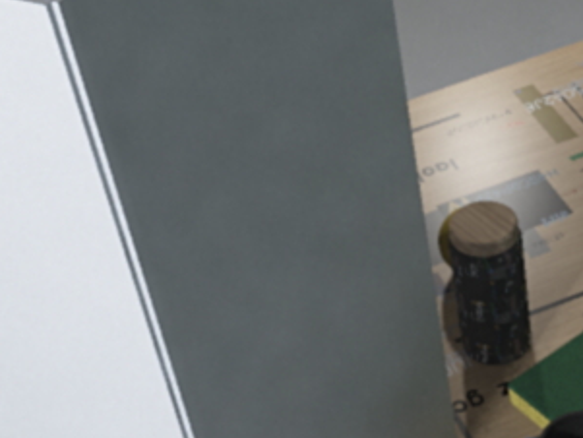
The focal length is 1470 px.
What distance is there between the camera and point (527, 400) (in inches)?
48.03

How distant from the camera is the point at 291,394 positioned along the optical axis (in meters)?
0.955

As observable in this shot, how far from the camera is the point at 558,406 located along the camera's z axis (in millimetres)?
1209

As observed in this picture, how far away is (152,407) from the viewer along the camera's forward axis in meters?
0.854

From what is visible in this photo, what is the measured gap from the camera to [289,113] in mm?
870

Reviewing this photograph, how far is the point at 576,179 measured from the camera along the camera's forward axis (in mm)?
1452

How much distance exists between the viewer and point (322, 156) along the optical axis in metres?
0.917

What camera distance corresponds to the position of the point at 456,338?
1.318 meters

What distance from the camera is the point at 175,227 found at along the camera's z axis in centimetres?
79.2
